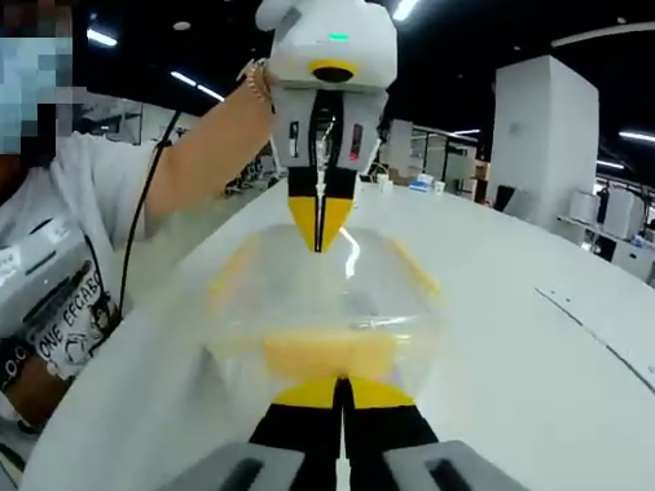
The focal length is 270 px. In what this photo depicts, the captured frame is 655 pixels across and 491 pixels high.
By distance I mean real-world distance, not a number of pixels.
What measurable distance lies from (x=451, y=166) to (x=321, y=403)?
5.881 m

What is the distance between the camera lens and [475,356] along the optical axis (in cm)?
20.6

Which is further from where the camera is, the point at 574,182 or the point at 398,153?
the point at 398,153

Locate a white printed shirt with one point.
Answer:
[36,307]

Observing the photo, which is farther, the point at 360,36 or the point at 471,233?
the point at 471,233

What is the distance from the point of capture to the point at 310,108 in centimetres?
17.0

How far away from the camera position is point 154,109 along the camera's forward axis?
4181 mm

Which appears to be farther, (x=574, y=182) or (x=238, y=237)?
(x=574, y=182)

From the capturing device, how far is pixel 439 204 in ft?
3.918

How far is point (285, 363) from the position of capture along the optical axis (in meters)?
0.116

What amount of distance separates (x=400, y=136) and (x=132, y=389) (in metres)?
5.996

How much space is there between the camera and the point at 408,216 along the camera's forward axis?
2.644ft

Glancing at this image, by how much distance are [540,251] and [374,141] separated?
66.0 centimetres

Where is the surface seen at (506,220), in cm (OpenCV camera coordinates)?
(75.2, -11.4, 97.5)

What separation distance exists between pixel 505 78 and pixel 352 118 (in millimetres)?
3896

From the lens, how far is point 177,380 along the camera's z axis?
162 millimetres

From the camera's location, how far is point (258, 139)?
0.284m

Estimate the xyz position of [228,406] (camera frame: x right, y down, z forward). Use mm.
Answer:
(-67, 104, 149)
